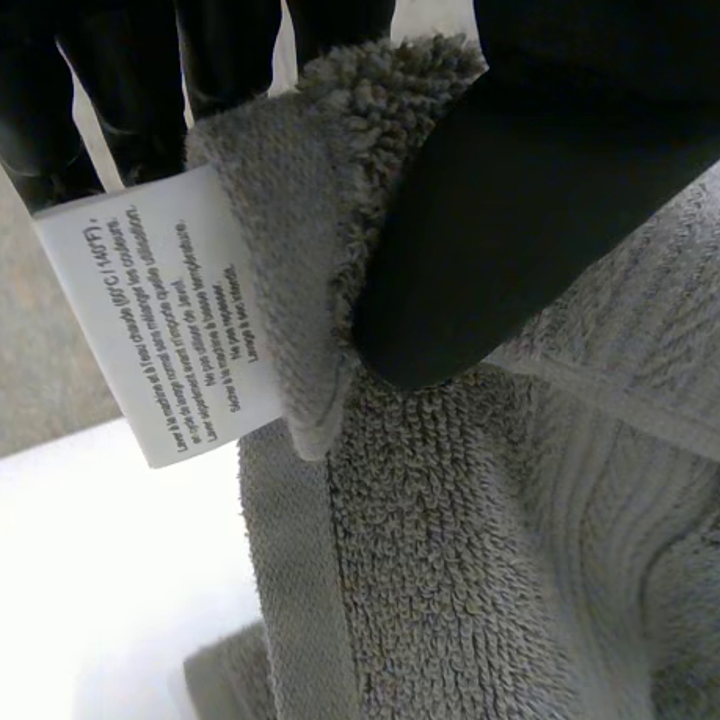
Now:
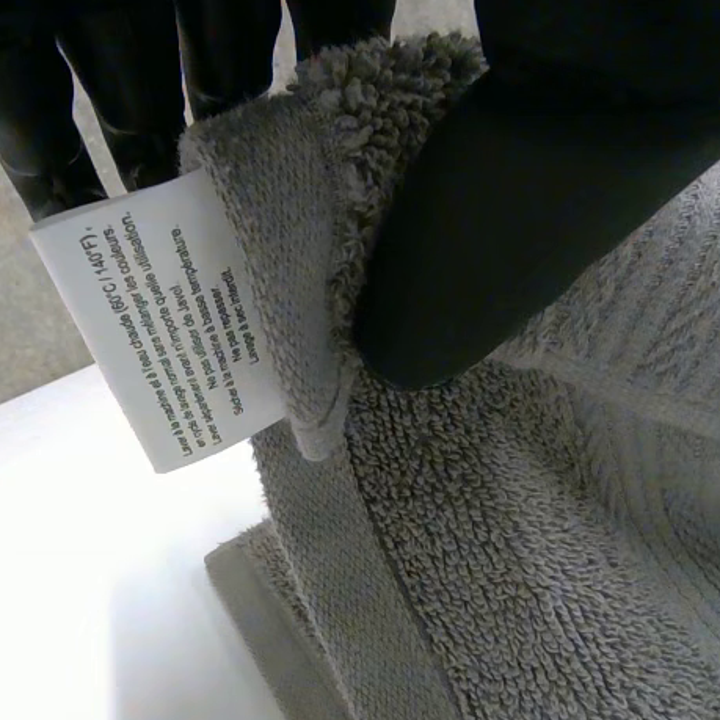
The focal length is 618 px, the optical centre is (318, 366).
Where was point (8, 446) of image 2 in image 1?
[2, 507]
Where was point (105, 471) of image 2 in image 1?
[95, 548]
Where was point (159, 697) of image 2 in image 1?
out of view
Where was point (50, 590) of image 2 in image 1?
[30, 673]
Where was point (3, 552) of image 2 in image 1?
out of view
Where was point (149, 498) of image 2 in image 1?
[135, 583]
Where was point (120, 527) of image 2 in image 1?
[103, 612]
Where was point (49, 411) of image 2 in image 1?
[46, 474]
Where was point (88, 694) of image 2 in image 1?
out of view
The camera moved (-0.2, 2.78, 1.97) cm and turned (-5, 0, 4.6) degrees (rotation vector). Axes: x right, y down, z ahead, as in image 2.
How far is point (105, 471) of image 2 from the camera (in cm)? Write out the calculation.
Match in image 1: (95, 548)
Lens distortion: small
Corrected for the turn = (95, 548) rotated by (5, 0, -4.6) degrees = (113, 508)
Disparity in y = 508 - 471 = 37 px
Pixels from centre = 508 - 366 = 142 px
Depth = (focal length * move down - pixels from centre * move ahead) / disparity = (618 * 2.78 - 142 * 1.97) / 37 = (1718.04 - 279.74) / 37 = 1438.3 / 37 = 38.9 cm
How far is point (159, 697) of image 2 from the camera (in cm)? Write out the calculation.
Match in image 1: out of view, so can't triangulate
Estimated depth ~ 21.0 cm
